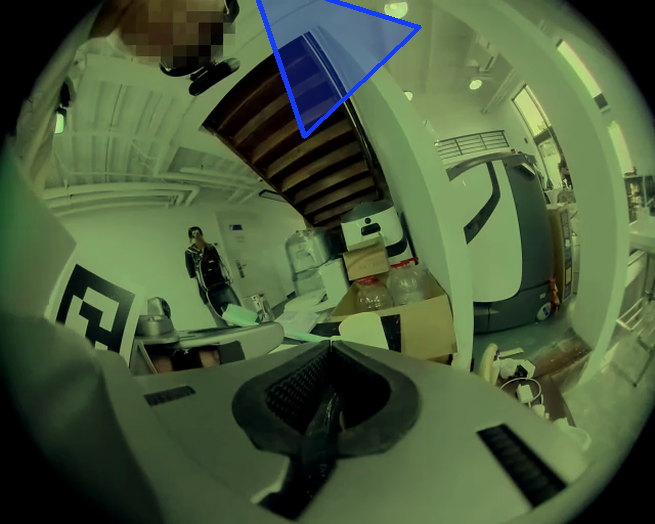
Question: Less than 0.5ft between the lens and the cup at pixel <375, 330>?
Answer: no

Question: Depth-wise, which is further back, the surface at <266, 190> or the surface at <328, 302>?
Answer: Measured from the camera, the farther of the surface at <266, 190> and the surface at <328, 302> is the surface at <266, 190>.

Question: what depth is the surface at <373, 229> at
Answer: The surface at <373, 229> lies at roughly 4.2ft from the camera.

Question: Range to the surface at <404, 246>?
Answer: From the viewpoint of this photo, the surface at <404, 246> is 4.2ft away.

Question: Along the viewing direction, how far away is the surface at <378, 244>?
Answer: The photo places the surface at <378, 244> at a depth of 3.7ft.

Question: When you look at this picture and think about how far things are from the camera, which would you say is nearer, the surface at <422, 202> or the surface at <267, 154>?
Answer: Of the surface at <267, 154> and the surface at <422, 202>, the one nearer the lens is the surface at <422, 202>.

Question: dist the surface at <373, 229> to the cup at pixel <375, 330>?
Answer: The estimated distance from the cup at pixel <375, 330> to the surface at <373, 229> is 3.7ft.

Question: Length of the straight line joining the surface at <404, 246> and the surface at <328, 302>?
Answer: The estimated distance from the surface at <328, 302> to the surface at <404, 246> is 2.7ft.

